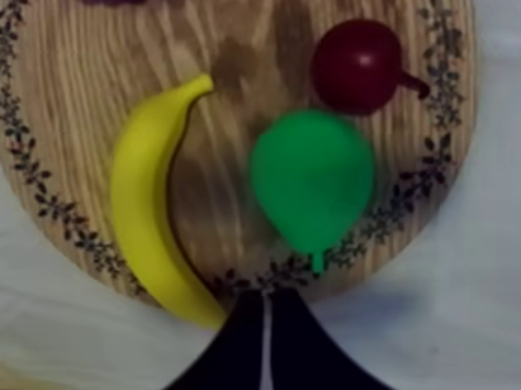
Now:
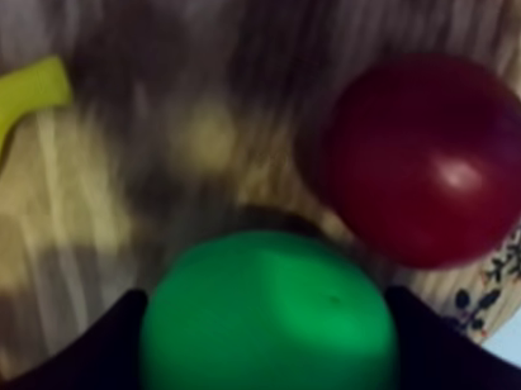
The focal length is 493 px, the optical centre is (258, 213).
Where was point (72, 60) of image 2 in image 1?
[211, 73]
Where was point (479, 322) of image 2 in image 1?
[447, 155]
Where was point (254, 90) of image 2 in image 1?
[289, 67]
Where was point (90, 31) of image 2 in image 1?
[215, 60]
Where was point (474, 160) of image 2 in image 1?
[363, 51]
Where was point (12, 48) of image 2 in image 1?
[182, 75]
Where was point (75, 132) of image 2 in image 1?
[218, 105]
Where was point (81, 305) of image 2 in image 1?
[235, 196]
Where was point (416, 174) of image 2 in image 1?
[344, 64]
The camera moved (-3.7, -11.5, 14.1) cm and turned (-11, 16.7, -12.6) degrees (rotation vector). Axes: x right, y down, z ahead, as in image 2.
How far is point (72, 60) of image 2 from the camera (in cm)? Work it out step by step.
Match in image 1: (211, 73)
Lens distortion: too large to triangulate
Depth ≈ 12.1 cm
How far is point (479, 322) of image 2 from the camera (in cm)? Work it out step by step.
Match in image 1: (447, 155)
Lens distortion: too large to triangulate
Depth ≈ 16.1 cm
